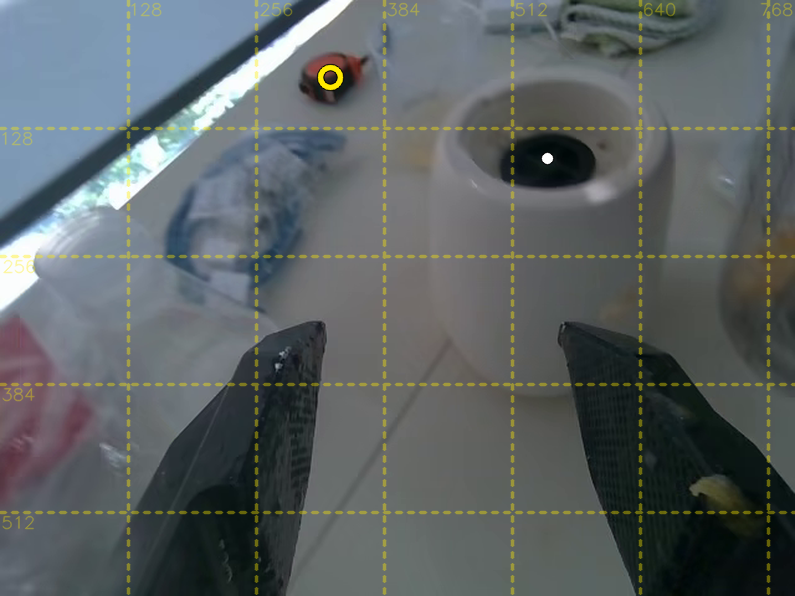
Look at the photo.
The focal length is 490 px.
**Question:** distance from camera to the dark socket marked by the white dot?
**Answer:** 0.242 m

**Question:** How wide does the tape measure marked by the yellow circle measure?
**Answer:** 0.060 m

